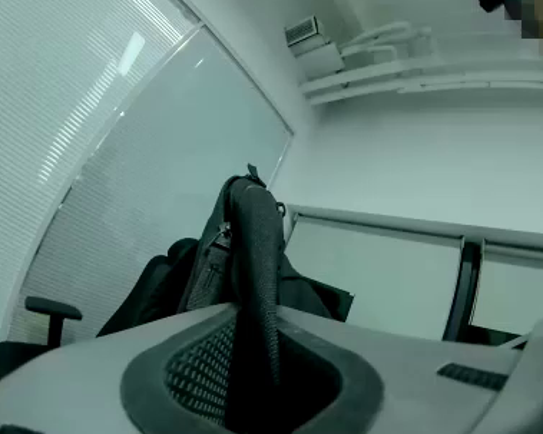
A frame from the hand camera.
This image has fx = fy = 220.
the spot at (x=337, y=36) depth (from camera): 185.4 centimetres
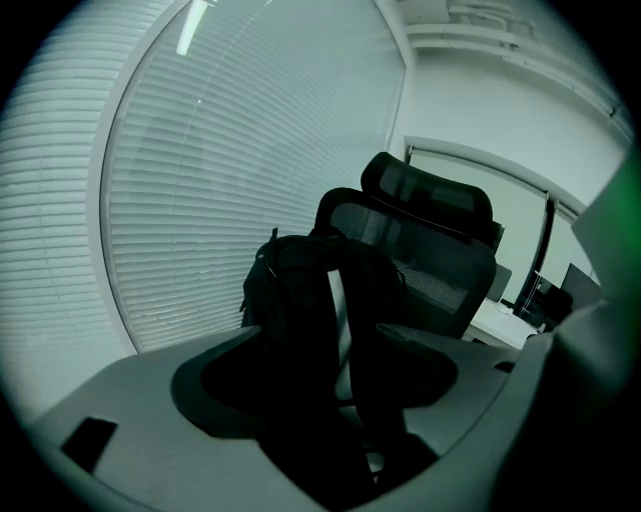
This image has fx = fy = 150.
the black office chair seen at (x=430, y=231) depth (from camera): 34.5 centimetres
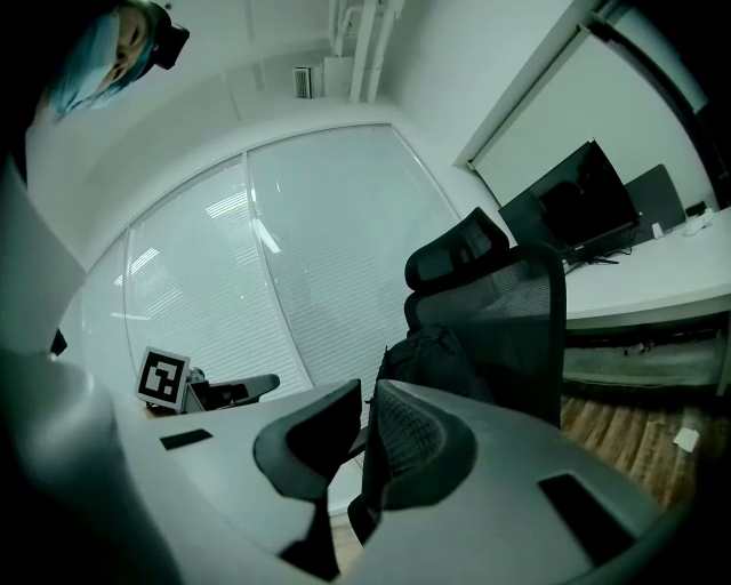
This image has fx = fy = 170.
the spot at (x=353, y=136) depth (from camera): 107.4 centimetres
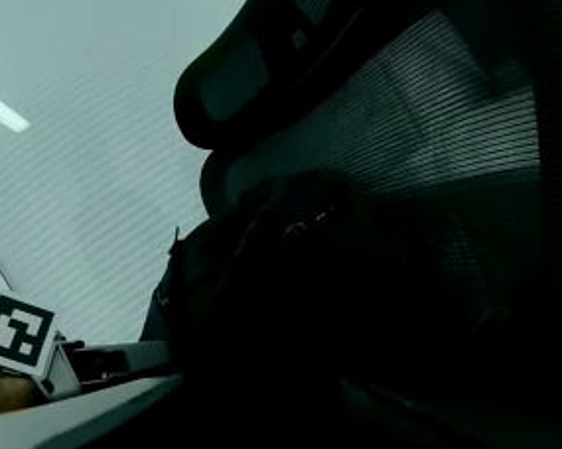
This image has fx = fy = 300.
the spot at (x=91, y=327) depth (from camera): 60.0 centimetres
